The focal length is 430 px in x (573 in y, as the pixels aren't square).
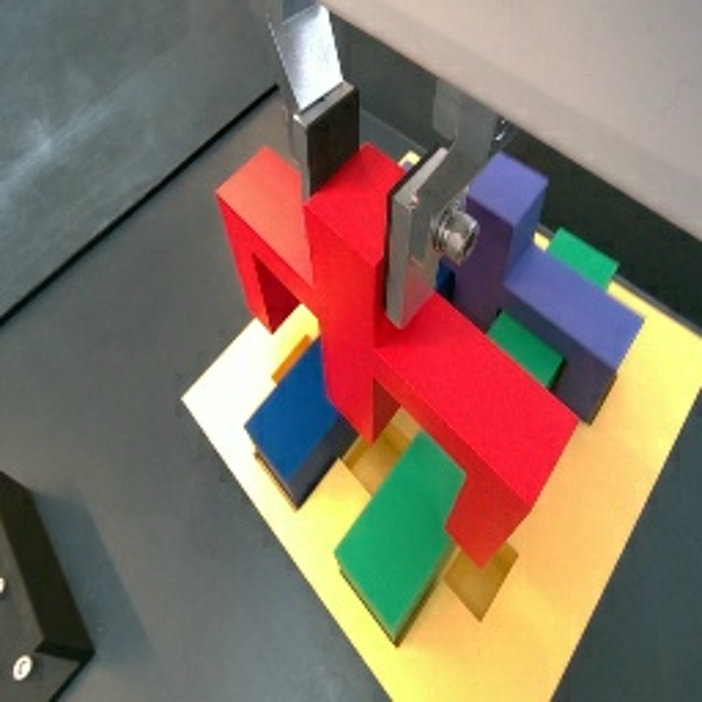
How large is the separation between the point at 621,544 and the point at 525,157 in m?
0.238

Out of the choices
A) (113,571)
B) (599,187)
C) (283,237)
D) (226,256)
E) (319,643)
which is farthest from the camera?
(226,256)

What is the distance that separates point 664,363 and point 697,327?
3.95 inches

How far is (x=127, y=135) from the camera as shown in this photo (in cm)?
43.6

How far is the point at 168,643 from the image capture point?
26.4cm

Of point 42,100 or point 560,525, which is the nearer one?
point 560,525

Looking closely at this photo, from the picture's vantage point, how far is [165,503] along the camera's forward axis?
0.994ft

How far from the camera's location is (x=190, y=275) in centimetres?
39.2

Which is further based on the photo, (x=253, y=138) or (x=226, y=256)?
(x=253, y=138)

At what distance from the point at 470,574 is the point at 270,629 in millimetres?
124

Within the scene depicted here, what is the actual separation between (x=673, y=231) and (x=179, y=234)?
408 millimetres

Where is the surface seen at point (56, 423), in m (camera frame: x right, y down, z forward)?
(-0.232, 0.044, 0.343)

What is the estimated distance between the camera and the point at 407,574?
18.9 cm

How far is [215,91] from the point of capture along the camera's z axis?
471 millimetres

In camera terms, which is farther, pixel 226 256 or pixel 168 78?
pixel 168 78

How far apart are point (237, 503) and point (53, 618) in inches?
4.50

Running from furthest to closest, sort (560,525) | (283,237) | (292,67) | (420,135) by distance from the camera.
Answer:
1. (420,135)
2. (560,525)
3. (283,237)
4. (292,67)

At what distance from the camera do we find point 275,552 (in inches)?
11.01

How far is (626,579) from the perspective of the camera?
0.815 ft

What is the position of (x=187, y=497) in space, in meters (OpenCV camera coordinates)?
(-0.110, 0.078, 0.303)

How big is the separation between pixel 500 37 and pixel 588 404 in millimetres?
203

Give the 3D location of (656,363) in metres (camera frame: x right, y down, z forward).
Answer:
(0.181, 0.005, 0.245)

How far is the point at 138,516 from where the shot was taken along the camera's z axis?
30.1 cm
